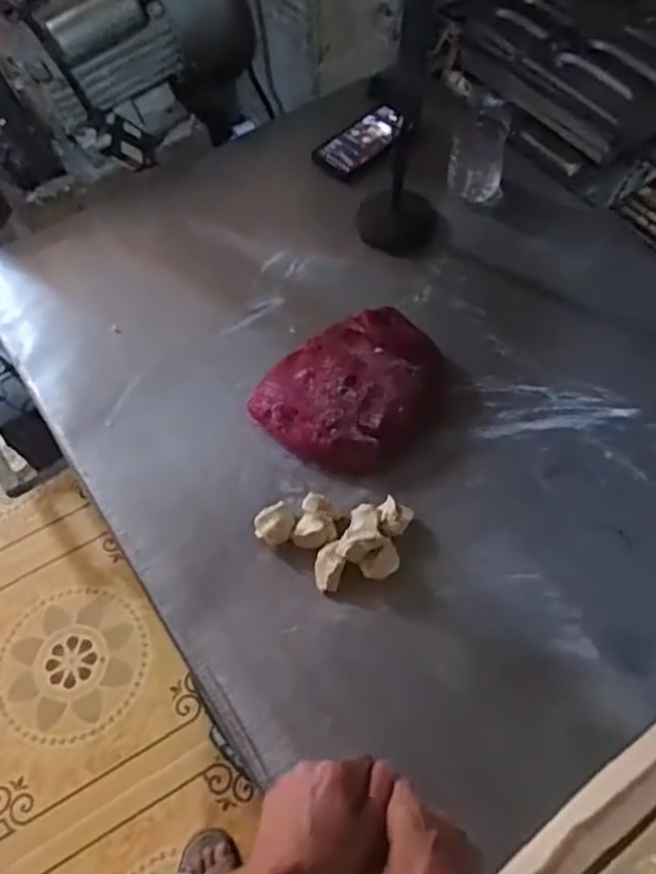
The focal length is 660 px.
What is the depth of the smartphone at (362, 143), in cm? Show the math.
Edge pixels: (325, 170), (397, 112)
True span parallel to the image plane ~ 14.7 cm
Span in the image = sqrt((397 - 325)**2 + (170 - 112)**2) = 92 px
Depth = focal length * true span / span in the image = 660 * 14.7 / 92 = 105.5 cm
